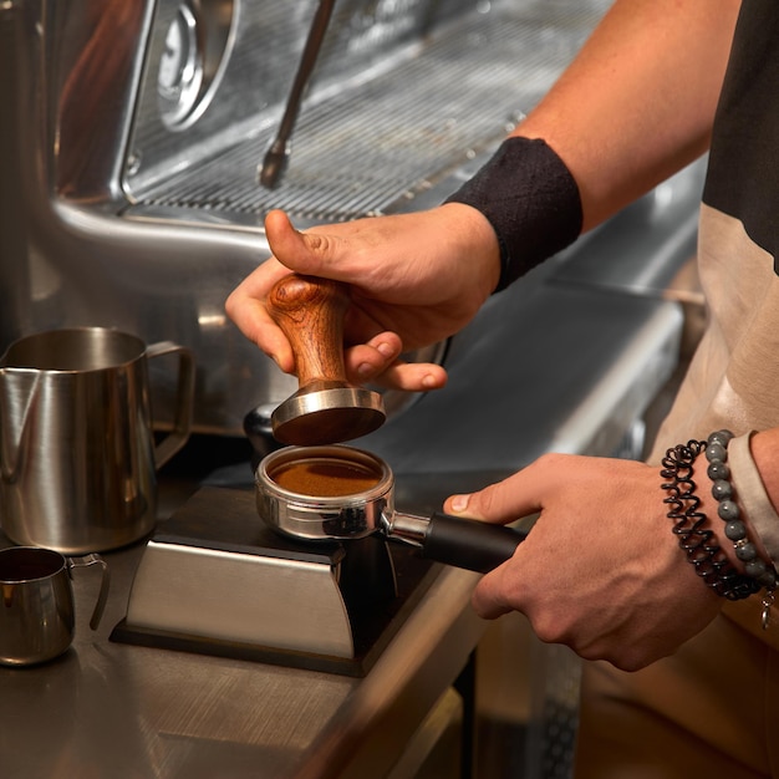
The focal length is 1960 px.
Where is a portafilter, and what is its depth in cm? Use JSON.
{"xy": [367, 507], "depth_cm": 99.2}
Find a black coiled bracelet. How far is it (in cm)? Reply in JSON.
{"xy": [696, 524], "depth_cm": 92.5}
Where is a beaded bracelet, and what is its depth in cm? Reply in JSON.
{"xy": [736, 522], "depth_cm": 92.1}
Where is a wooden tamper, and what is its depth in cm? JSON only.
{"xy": [319, 366], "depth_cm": 101.0}
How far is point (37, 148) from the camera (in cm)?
117.4
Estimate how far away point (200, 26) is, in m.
1.269
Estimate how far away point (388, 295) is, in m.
1.082
